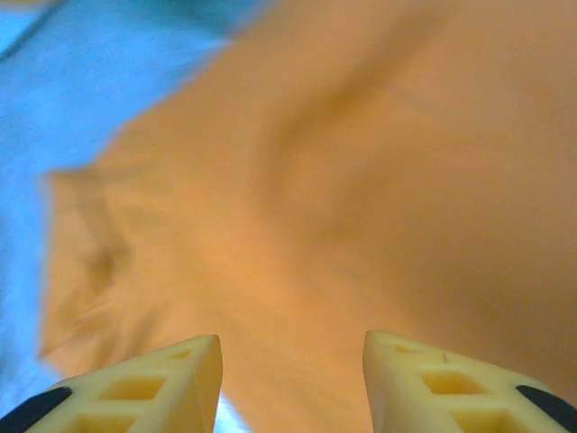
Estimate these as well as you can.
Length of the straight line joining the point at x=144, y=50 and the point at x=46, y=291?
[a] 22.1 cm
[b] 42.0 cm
[a]

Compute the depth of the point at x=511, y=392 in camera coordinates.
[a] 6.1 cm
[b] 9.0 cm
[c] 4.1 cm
[a]

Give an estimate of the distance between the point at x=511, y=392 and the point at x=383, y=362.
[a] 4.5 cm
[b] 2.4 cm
[b]

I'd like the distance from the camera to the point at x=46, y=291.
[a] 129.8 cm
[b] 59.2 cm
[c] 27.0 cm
[c]

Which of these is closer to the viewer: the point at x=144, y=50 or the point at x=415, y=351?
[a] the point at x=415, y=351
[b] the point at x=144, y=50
[a]

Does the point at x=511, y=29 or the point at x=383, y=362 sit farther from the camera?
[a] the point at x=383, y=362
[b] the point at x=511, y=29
[b]

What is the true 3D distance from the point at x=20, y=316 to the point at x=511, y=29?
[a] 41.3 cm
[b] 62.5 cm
[a]

